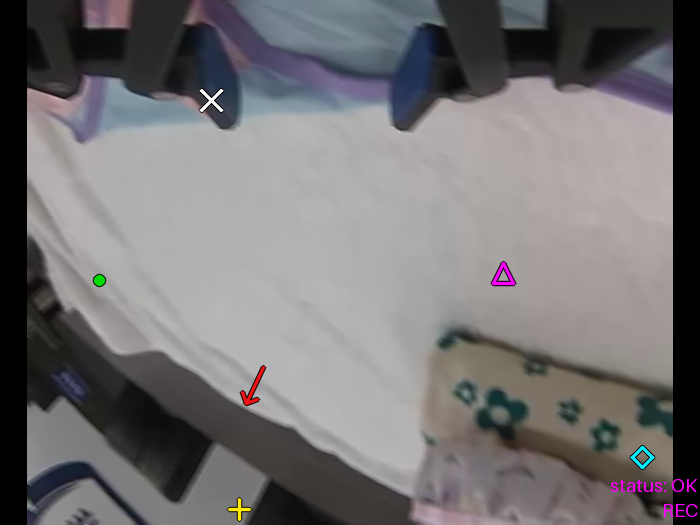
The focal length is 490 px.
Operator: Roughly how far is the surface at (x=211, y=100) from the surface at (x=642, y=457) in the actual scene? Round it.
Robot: 9 in
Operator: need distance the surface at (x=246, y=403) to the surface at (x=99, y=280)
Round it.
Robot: 11 in
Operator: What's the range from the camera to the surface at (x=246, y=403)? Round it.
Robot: 23 in
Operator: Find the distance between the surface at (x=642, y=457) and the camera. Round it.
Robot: 7 in
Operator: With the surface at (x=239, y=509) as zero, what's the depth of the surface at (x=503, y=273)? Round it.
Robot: -87 in
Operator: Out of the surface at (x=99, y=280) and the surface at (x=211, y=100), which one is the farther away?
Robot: the surface at (x=99, y=280)
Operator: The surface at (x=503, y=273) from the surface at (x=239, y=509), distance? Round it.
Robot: 105 in
